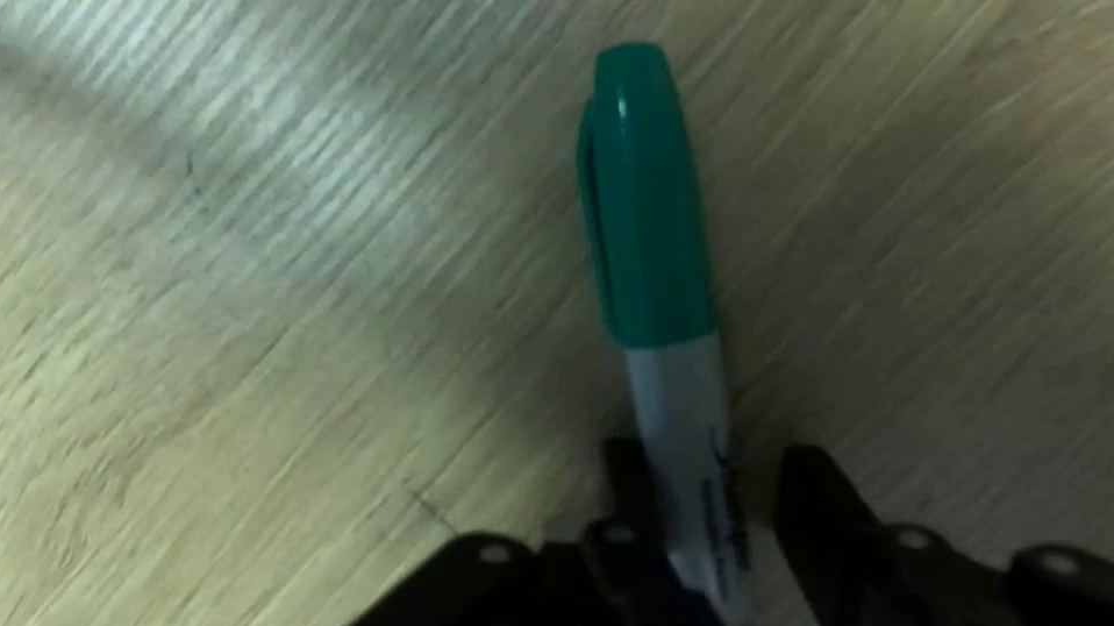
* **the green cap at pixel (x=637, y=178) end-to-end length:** 5.2 centimeters
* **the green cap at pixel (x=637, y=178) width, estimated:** 2.1 centimeters
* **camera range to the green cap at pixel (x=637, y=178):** 14.7 centimeters
